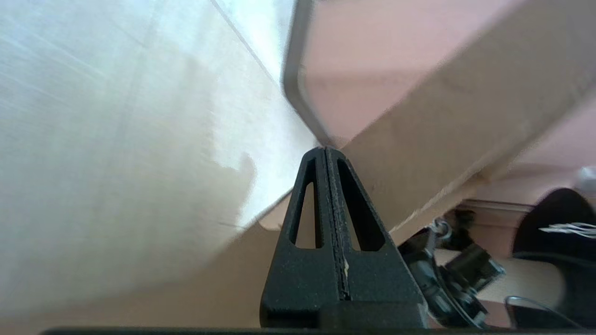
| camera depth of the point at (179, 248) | 427 millimetres |
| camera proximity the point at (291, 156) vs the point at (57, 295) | The point at (57, 295) |
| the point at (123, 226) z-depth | 339 millimetres |
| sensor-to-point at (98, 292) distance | 309 millimetres |
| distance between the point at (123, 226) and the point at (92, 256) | 44 millimetres |
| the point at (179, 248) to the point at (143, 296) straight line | 78 millimetres |
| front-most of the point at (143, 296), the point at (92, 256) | The point at (92, 256) |
